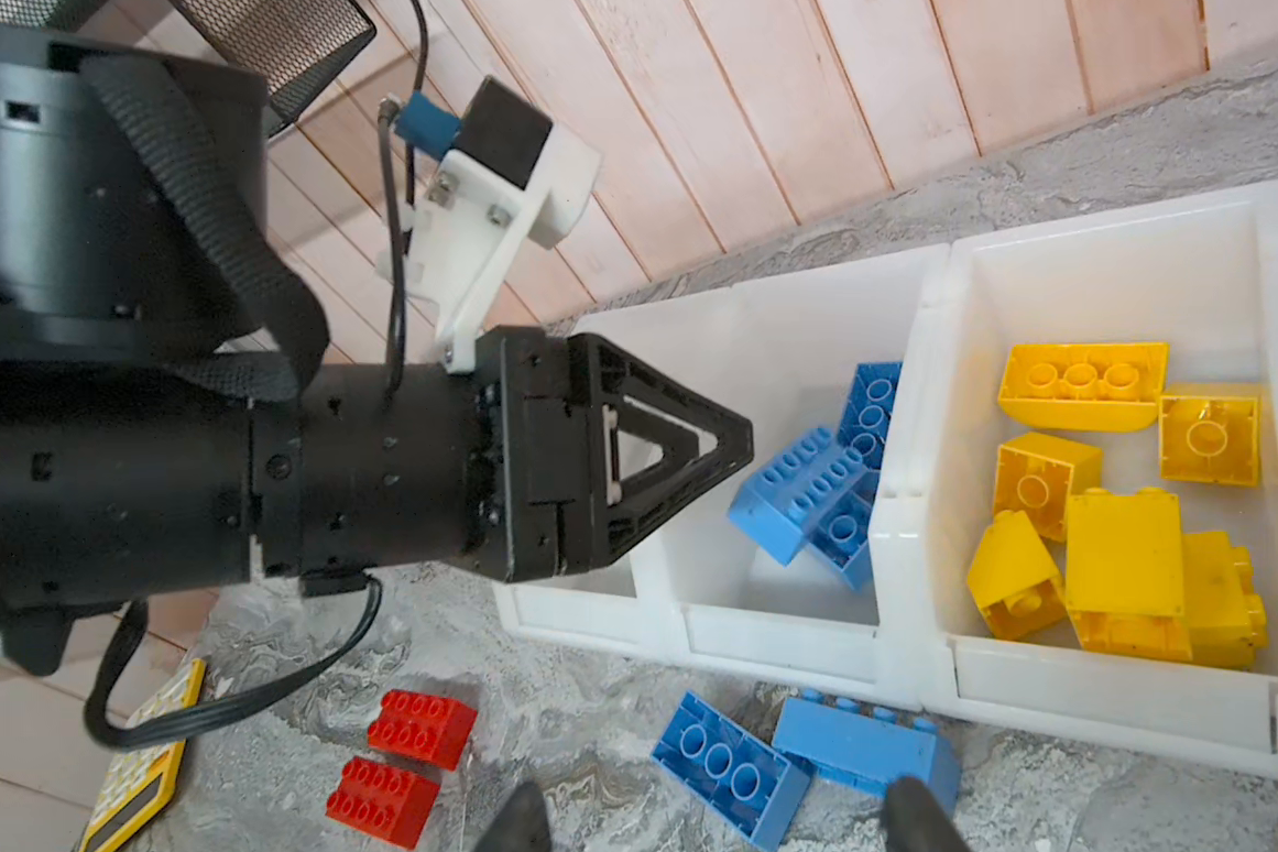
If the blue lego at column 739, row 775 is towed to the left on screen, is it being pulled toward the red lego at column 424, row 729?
yes
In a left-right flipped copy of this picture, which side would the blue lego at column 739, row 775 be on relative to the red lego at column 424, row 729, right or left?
left
